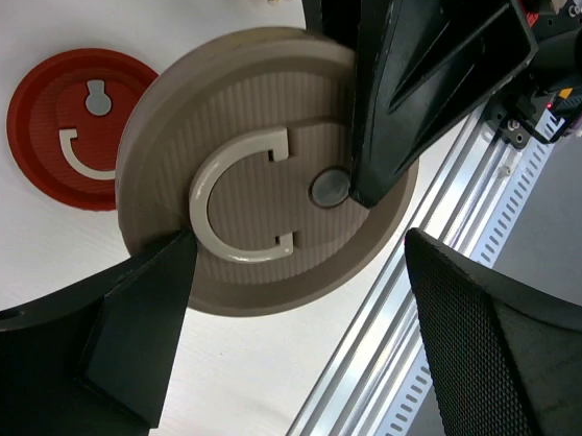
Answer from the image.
(1) Which way — right or left — should the gripper move to line up with the red lid near 70,110?
A. right B. left
Solution: B
(2) Does the round beige lid near 234,153 sit right of your fingertips?
A. No B. Yes
Solution: A
(3) Select farther or closer: relative to the camera, which way must the round beige lid near 234,153 move to reach the red lid near 70,110?
A. closer B. farther
Solution: B
